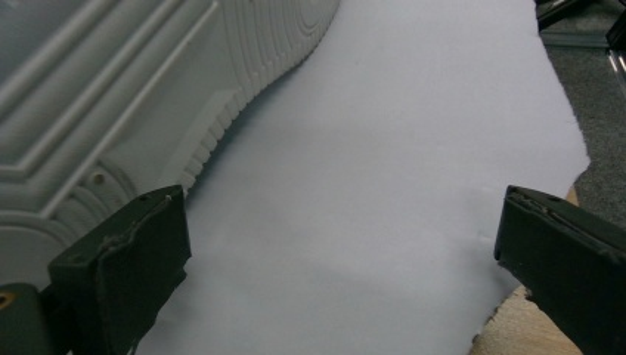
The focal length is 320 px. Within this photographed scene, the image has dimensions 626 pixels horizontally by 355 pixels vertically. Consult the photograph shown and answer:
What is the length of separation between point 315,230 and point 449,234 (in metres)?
0.046

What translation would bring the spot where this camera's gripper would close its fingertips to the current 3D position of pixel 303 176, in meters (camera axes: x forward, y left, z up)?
(0.014, 0.012, 0.007)

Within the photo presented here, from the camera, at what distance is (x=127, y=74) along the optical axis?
7.9cm

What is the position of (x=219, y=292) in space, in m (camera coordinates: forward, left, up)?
(0.105, 0.031, -0.038)

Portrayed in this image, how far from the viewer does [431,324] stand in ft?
0.311

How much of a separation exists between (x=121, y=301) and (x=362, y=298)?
6.7 centimetres

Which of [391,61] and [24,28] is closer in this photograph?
[24,28]

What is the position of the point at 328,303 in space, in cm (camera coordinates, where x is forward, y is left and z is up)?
(10.0, -0.5, -4.0)

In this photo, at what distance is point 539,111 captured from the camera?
13.4cm

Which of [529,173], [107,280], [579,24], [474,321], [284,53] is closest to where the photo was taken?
[107,280]

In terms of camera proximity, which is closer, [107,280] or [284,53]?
[107,280]

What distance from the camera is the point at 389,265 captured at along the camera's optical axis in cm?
10.5

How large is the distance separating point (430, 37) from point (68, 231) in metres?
0.173

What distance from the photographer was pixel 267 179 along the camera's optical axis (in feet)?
0.418

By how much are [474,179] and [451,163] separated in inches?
0.41

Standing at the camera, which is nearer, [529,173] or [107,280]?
[107,280]

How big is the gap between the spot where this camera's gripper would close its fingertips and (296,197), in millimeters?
18

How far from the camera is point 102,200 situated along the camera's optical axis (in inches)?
3.27

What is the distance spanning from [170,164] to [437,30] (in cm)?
15.0

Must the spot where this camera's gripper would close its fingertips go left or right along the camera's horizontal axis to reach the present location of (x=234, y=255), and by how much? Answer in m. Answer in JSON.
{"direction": "left", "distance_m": 0.036}

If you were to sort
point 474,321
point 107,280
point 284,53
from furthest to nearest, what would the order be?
point 284,53, point 474,321, point 107,280

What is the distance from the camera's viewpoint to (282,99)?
0.151m

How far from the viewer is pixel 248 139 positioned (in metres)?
0.139

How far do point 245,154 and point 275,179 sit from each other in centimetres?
1.9

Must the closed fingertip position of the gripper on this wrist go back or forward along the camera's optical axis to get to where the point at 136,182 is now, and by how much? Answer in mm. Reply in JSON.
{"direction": "back", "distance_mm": 21}

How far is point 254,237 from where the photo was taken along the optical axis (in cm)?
11.5

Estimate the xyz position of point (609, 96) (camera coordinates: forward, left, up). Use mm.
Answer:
(984, -915, 247)
